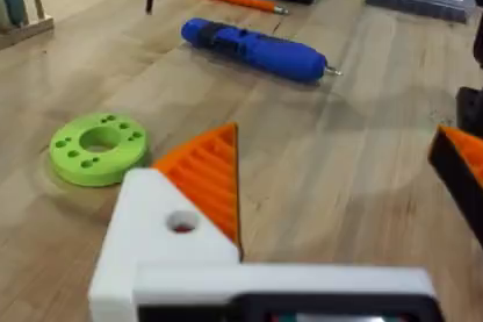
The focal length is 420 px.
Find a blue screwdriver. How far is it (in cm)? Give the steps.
Position in the image: (281, 56)
Edge pixels: (185, 24), (337, 75)
Span in the image = sqrt((337 - 185)^2 + (75 - 24)^2) = 160 px
Actual span ≈ 22.1 cm
Depth = focal length * actual span / span in the image = 420 * 22.1 / 160 = 58.0 cm
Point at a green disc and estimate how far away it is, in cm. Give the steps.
Position in the image: (98, 148)
Edge pixels: (49, 149), (146, 149)
Span in the image = 146 - 49 = 97 px
Actual span ≈ 8.6 cm
Depth = focal length * actual span / span in the image = 420 * 8.6 / 97 = 37.2 cm
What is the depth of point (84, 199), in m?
0.361
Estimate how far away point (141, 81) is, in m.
0.518
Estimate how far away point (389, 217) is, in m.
0.379
